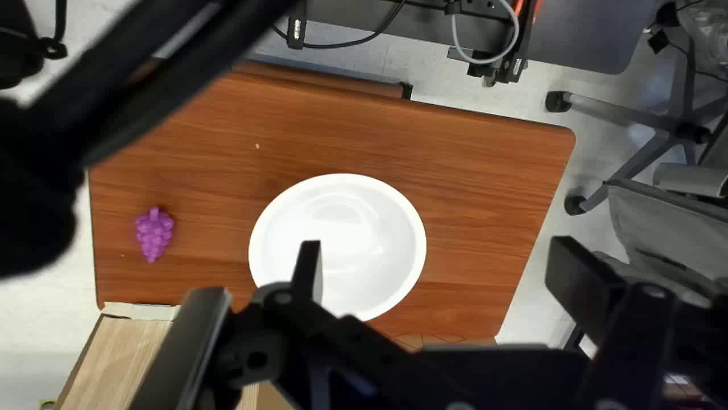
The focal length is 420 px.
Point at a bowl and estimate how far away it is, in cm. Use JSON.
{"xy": [342, 209], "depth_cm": 53.1}
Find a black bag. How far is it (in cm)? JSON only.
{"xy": [26, 50], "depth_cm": 97.0}
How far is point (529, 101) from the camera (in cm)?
127.8
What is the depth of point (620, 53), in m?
0.492
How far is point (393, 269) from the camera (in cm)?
52.3
